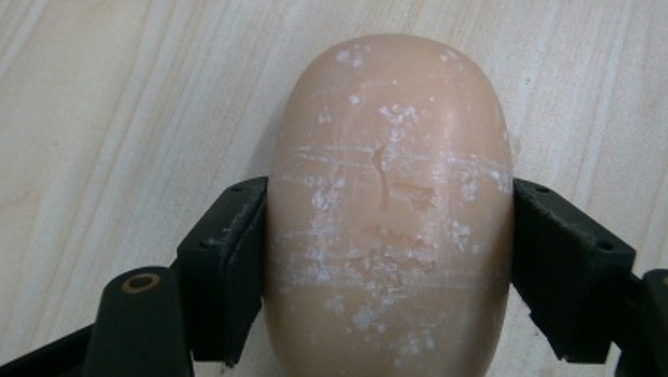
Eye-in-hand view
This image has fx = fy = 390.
Query: How far apart are the spot at pixel (x=594, y=240) and the spot at pixel (x=271, y=235) in real space, point to point, in inches?
Result: 2.4
Query: Tell me the distance from the viewpoint to the spot at pixel (x=123, y=145). Report lengths in inches.
Result: 4.9
Query: Say the depth of the spot at pixel (x=591, y=55). Report lengths in inches.
Result: 4.8
Query: Which lies at the greater depth: the spot at pixel (x=271, y=235) or the spot at pixel (x=262, y=166)?
Result: spot at pixel (x=262, y=166)
Query: The spot at pixel (x=594, y=240) — depth, in inches?
Result: 2.6
Query: What's the length of the vector from the spot at pixel (x=591, y=55) to the spot at pixel (x=224, y=368), in inches?
Result: 5.9
Query: What's the distance from my viewpoint to the spot at pixel (x=224, y=368), in inches?
Result: 4.5
